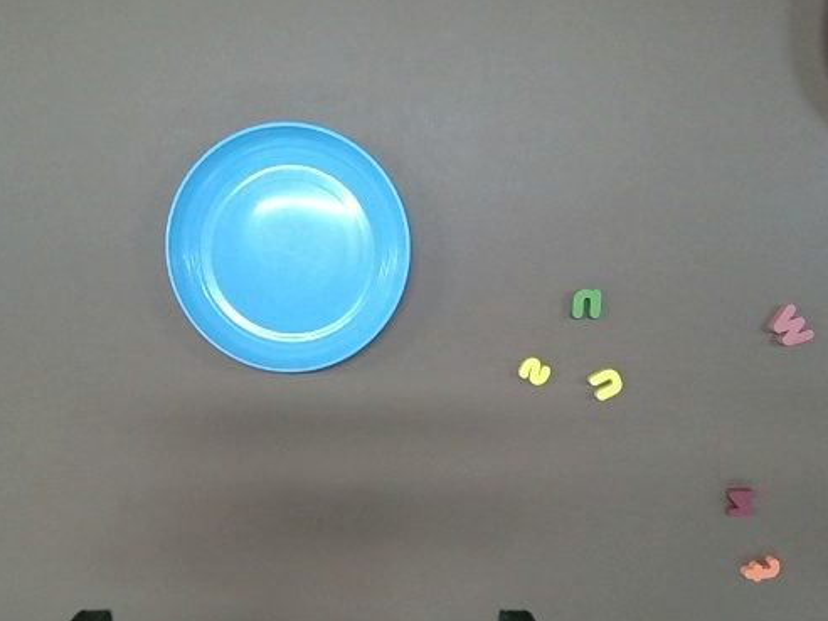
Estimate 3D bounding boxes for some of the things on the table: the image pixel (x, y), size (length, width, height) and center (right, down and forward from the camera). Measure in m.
blue plate: [288, 246]; [0.192, 0.192, 0.019]; [-0.102, -0.050, 0.536] m

